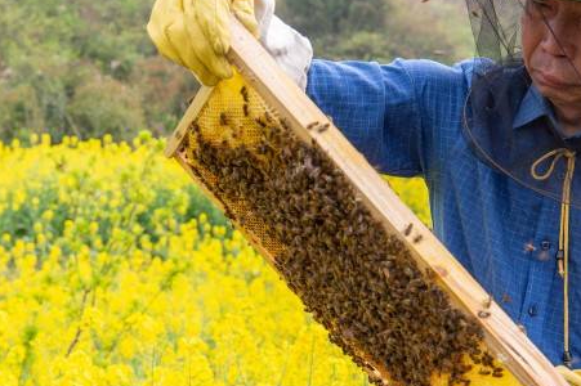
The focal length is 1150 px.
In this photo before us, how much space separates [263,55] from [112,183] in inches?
314

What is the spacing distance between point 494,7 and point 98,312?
197 cm

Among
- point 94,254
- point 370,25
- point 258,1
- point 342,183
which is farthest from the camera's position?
point 370,25

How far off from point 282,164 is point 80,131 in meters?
19.9

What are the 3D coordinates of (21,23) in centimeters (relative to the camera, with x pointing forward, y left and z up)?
(3460, 806, 506)

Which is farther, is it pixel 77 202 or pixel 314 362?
pixel 77 202

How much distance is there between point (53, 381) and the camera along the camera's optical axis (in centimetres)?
355

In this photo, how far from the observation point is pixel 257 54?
2.26 metres

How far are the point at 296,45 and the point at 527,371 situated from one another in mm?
1078

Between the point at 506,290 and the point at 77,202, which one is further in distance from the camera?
the point at 77,202

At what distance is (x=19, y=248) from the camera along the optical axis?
293 inches

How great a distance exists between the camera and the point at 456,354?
209 cm

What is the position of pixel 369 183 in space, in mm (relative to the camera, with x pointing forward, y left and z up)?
(2113, -145, 17)

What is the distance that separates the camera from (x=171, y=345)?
5.33 meters

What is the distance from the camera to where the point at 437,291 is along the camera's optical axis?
2.06 meters

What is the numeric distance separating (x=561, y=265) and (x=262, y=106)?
2.75ft

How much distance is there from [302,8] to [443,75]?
30919 millimetres

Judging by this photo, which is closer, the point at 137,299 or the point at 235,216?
the point at 235,216

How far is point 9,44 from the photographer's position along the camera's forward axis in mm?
30996

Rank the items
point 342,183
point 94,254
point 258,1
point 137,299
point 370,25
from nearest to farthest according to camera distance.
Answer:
point 342,183, point 258,1, point 137,299, point 94,254, point 370,25

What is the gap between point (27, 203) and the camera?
38.7 ft

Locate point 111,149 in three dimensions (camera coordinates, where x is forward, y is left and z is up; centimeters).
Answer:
(1223, 190, 46)

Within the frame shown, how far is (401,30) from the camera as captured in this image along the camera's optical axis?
1233 inches
